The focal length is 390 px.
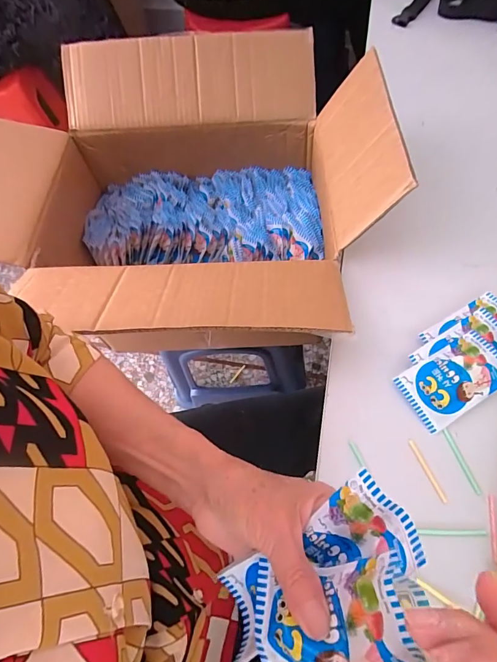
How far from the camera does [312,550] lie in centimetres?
24.2

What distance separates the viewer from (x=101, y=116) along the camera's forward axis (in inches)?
25.79

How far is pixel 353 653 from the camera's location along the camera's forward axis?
0.603ft

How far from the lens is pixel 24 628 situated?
0.183 metres

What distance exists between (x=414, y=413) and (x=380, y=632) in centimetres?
24.2

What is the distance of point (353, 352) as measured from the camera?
40.8 cm

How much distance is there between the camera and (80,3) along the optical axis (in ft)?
3.362

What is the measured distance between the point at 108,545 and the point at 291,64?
0.668 meters

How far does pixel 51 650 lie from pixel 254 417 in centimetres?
43.0

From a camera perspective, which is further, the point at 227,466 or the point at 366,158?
the point at 366,158

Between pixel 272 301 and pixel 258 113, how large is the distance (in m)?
0.442

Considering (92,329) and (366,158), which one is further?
(366,158)

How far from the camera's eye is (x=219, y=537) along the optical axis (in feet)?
0.874

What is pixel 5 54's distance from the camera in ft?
3.179

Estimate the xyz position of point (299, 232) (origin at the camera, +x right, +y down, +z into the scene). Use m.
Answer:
(0.081, -0.156, 0.593)

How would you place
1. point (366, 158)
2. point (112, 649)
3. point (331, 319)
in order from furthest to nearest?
point (366, 158) > point (331, 319) > point (112, 649)

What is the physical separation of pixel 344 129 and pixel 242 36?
0.228 m

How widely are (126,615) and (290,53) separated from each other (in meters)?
0.694

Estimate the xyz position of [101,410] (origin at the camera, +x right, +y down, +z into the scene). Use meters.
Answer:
(-0.115, 0.062, 0.316)

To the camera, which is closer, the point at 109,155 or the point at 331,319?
the point at 331,319

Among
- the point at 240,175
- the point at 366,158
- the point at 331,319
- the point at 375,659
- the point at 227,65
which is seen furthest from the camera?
the point at 240,175

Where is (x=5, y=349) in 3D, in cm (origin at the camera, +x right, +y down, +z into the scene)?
(-14.1, 1.0, 23.6)

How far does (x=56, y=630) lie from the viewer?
194mm
